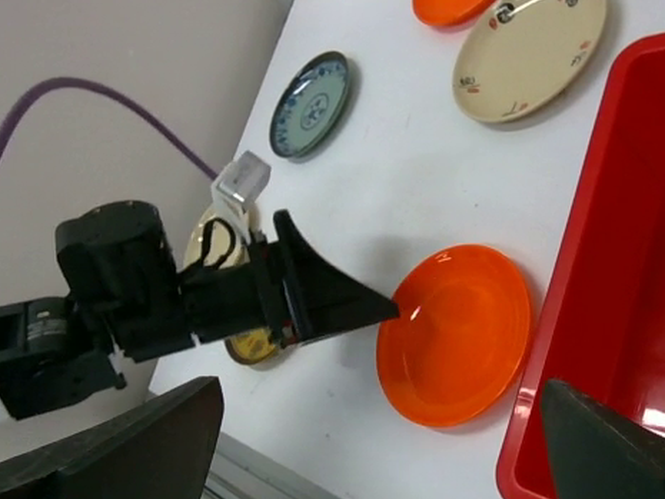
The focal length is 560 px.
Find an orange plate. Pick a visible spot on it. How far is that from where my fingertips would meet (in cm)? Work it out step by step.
Where the fingertips would meet: pixel (377, 391), depth ≈ 14.9 cm
Orange plate: pixel (452, 351), depth ≈ 45.5 cm
Ahead = object depth - fingertip depth = 45.5 - 14.9 = 30.6 cm
Right of the fingertips ≈ 4.8 cm
Down from the fingertips ≈ 0.7 cm
Total distance = sqrt(ahead^2 + right^2 + down^2) = sqrt(30.6^2 + 4.8^2 + 0.7^2) = 31.0 cm
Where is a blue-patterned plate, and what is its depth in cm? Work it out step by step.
Pixel: (312, 102)
Edges: (280, 154), (342, 55)
Apparent size = sqrt((342 - 280)^2 + (154 - 55)^2) = 117 px
Physical size ≈ 14.7 cm
Distance from the camera = focal length * physical size / apparent size = 560 * 14.7 / 117 = 70.4 cm
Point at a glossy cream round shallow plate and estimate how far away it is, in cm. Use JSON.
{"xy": [535, 40], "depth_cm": 50.1}
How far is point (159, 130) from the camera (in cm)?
80.3
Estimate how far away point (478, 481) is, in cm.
40.8
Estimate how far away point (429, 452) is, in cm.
44.5
